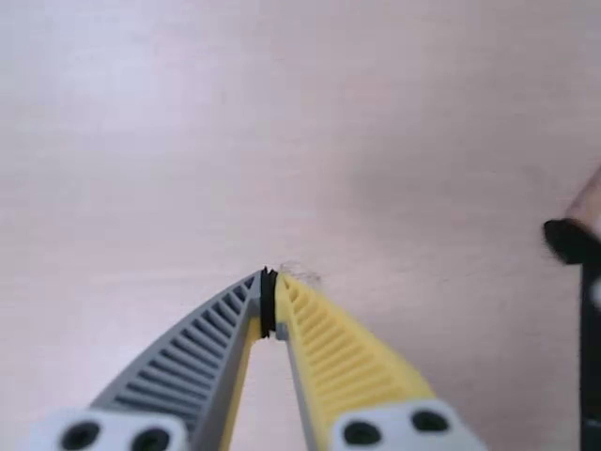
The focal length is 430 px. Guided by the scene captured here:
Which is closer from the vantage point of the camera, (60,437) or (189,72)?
(60,437)

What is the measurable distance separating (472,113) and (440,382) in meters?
0.111

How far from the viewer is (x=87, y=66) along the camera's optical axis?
0.596 feet

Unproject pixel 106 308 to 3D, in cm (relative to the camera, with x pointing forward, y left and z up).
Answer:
(18.8, 8.0, -3.9)

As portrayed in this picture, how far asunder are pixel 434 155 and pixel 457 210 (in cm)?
2.4

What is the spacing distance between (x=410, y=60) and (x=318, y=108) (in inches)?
1.60

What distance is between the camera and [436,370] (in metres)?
0.179

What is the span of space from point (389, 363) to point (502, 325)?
4.30 inches

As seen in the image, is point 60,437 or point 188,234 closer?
point 60,437

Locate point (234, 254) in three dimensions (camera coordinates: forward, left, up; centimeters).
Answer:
(18.2, 2.4, -1.5)

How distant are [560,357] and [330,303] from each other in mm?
124

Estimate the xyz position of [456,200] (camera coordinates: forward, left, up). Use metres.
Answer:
(0.173, -0.067, 0.008)

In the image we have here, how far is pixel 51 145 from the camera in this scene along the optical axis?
0.185m

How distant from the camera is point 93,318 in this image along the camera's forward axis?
18.8 centimetres

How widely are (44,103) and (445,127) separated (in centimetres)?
16.8

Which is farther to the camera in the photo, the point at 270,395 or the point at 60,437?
the point at 270,395

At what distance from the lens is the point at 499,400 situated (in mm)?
179

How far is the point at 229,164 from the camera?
0.180 metres

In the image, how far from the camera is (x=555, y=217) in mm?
172

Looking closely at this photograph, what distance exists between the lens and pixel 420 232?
175 millimetres

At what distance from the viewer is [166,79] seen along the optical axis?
0.590 ft
